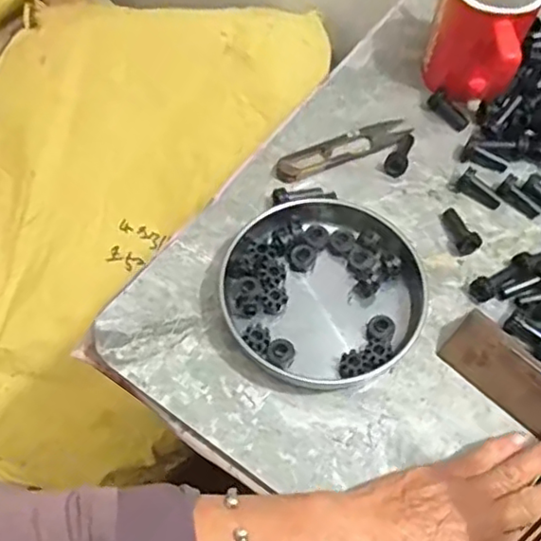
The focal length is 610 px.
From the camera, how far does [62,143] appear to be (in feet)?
2.958

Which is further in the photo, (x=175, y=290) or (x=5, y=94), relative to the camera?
(x=5, y=94)

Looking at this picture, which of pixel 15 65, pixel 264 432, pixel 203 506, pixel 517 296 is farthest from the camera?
pixel 15 65

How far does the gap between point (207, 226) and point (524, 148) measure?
265mm

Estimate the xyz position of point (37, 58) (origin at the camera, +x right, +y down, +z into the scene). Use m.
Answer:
(-0.328, -0.293, 0.921)

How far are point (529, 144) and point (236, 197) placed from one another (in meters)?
0.242

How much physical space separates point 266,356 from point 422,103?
0.276 metres

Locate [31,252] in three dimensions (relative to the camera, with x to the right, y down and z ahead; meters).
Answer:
(-0.344, -0.022, 0.900)

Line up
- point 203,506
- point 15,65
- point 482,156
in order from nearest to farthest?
point 203,506, point 482,156, point 15,65

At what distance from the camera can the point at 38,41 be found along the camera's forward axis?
0.945 metres

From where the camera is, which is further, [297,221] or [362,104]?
[362,104]

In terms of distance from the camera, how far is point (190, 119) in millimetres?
913

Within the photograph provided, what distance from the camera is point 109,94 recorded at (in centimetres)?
90.8

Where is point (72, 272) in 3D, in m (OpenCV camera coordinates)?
(-0.286, 0.006, 0.897)

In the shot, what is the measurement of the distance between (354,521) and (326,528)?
0.059 feet

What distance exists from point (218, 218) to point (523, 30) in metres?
0.272

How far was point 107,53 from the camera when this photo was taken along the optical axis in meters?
0.909

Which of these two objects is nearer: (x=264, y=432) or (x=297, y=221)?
(x=264, y=432)

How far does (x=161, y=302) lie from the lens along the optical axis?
445 millimetres

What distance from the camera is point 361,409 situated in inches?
15.94

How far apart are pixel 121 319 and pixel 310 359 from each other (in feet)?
0.453

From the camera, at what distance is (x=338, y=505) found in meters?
0.336

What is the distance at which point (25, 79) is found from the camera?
3.005 ft
